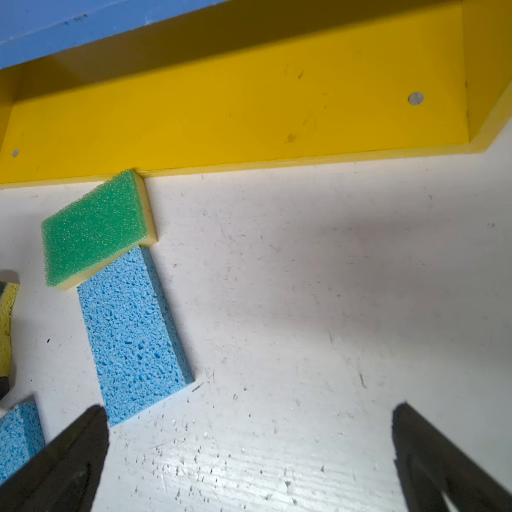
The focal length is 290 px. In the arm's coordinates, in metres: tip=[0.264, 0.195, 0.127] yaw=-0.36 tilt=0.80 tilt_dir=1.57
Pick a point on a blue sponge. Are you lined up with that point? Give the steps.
Blue sponge: pixel (141, 364)
Going straight down, the gripper lands at: (305, 376)
Error right in the image ≈ -0.127 m
Error up in the image ≈ 0.006 m
Image right, in the arm's axes = (cos(yaw), sin(yaw)) = (cos(-0.36), sin(-0.36)) = (0.936, -0.352)
Image up, in the arm's axes = (-sin(yaw), cos(yaw)) = (0.352, 0.936)
Move = error right * image right + error up * image up = -0.127 * (0.936, -0.352) + 0.006 * (0.352, 0.936) = (-0.117, 0.050) m
Target = tip + move = (0.264, 0.195) + (-0.117, 0.050) = (0.147, 0.245) m
Distance to move = sqrt((-0.117)^2 + 0.050^2) = 0.127 m
Lined up (within 0.02 m)? 0.127 >= 0.02, so no
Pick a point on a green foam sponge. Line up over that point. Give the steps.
Green foam sponge: pixel (104, 224)
Going straight down, the gripper lands at: (305, 376)
Error right in the image ≈ -0.174 m
Error up in the image ≈ 0.118 m
Image right, in the arm's axes = (cos(yaw), sin(yaw)) = (cos(-0.36), sin(-0.36)) = (0.936, -0.352)
Image up, in the arm's axes = (-sin(yaw), cos(yaw)) = (0.352, 0.936)
Move = error right * image right + error up * image up = -0.174 * (0.936, -0.352) + 0.118 * (0.352, 0.936) = (-0.121, 0.172) m
Target = tip + move = (0.264, 0.195) + (-0.121, 0.172) = (0.143, 0.367) m
Distance to move = sqrt((-0.121)^2 + 0.172^2) = 0.210 m
Lined up already (within 0.02 m)? 0.210 >= 0.02, so no
